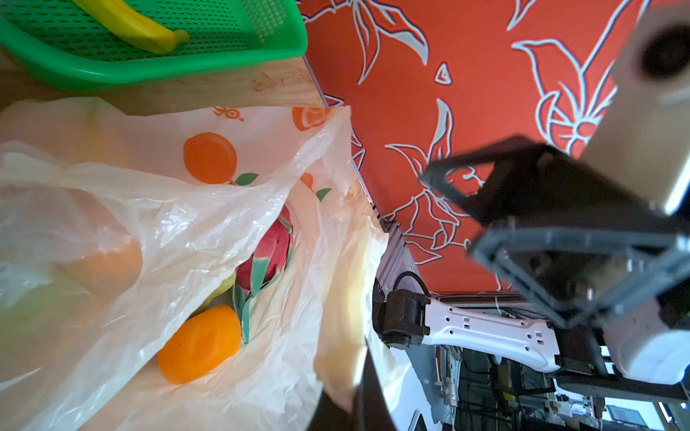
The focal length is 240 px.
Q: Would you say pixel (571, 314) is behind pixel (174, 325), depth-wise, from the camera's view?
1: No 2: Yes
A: 1: No
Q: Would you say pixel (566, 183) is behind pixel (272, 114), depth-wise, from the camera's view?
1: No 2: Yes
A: 1: No
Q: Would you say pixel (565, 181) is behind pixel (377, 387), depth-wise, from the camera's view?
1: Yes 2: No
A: 1: Yes
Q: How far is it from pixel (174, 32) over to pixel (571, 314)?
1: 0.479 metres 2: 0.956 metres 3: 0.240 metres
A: 1: 0.479 metres
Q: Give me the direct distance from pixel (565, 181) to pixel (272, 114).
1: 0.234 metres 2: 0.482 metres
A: 1: 0.234 metres
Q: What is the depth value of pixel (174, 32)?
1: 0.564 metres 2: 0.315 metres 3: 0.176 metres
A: 2: 0.315 metres
